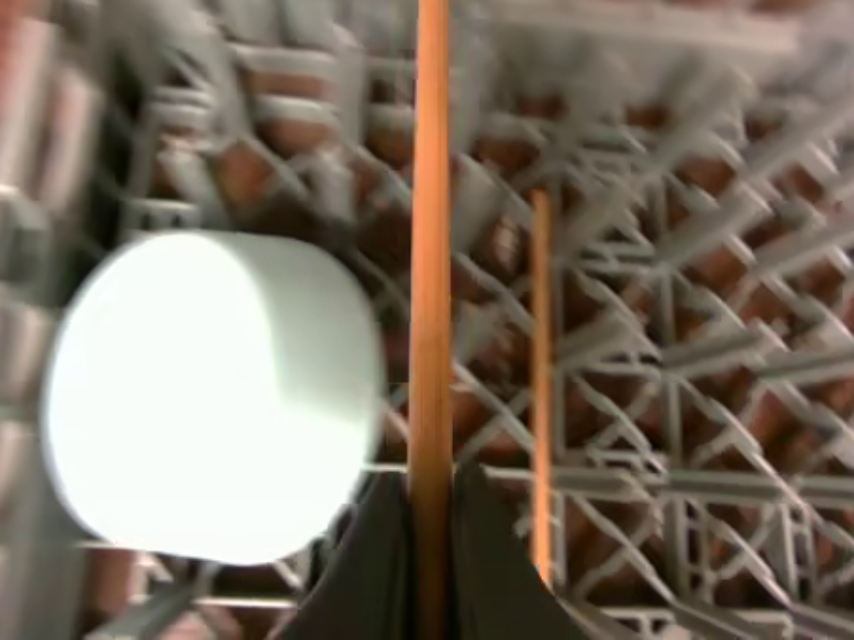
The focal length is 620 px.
Prompt: how wide the upturned pale-blue bowl @ <209, 394> is? Give it in cm. Answer in a sentence.
Response: It measures about 11.3 centimeters.

Prompt: Tell me the distance from the viewpoint to the upturned pale-blue bowl @ <209, 394>. Give it in cm. Tell me briefly.
Response: 16.8 centimeters, roughly.

